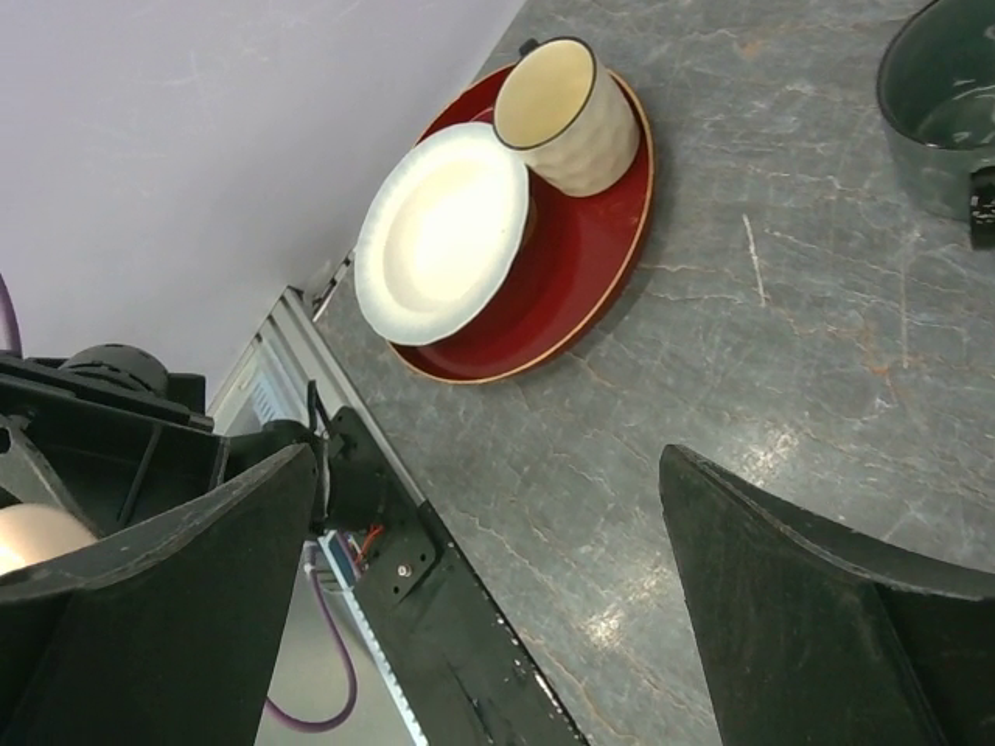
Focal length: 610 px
Please estimate how far the red tray near column 576, row 263 lies ahead of the gripper tips along its pointing axis. [cm] Roughly is fine.
30 cm
quick check: the red tray near column 576, row 263 left or right of the tool tip
right
Find the left/right offset of the white plate near column 440, row 237 relative to the tips of the gripper. [cm] Roughly is fine.
5 cm to the left
64 cm forward along the gripper axis — would that still leave it short of the white plate near column 440, row 237? (Y/N)
N
